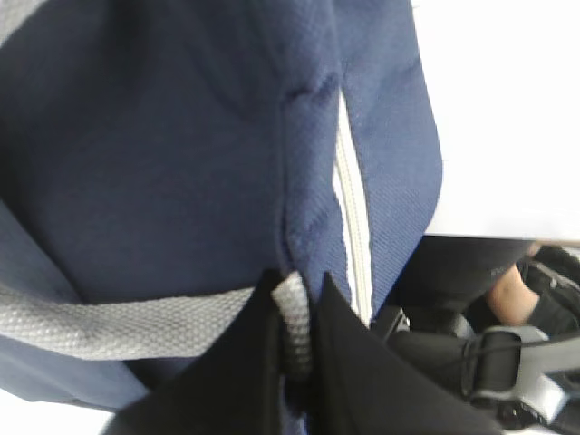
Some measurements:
Is the surface at (205,379) farther from the camera than the surface at (353,323)? Return a boolean. false
Now determine: the surface at (270,286) or the surface at (447,407), which is farther from the camera? Use a full sentence. Of the surface at (270,286) and the surface at (447,407), the camera is farther from the surface at (270,286).
What depth would a depth sensor at the camera report for the surface at (346,360)? Use a full sentence. The range from the camera to the surface at (346,360) is 0.076 metres.
At what distance from the camera does the surface at (399,368) appear? Use a full sentence. From the lens, the surface at (399,368) is about 0.075 metres away.
What depth would a depth sensor at the camera report for the surface at (245,343)? Use a full sentence. The depth at the surface at (245,343) is 0.081 metres.
